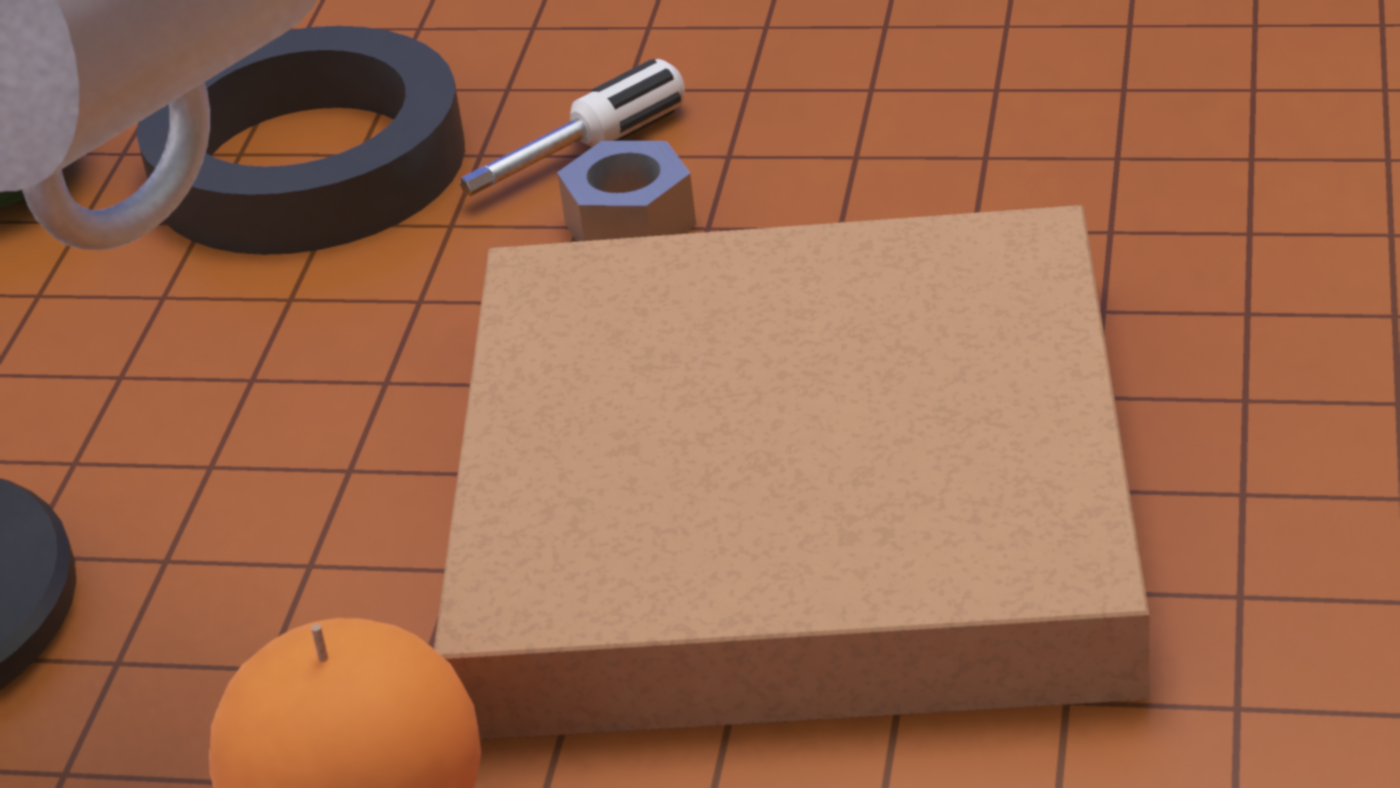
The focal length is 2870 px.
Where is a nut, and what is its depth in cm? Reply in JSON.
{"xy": [627, 192], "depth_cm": 92.7}
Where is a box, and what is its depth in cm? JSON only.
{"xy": [793, 480], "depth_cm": 78.3}
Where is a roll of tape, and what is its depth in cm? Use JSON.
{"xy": [330, 185], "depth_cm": 94.3}
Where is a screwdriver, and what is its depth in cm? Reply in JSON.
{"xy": [595, 119], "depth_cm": 97.7}
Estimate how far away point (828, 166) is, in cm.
96.6
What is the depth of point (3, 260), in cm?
97.0
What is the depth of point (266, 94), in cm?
102.2
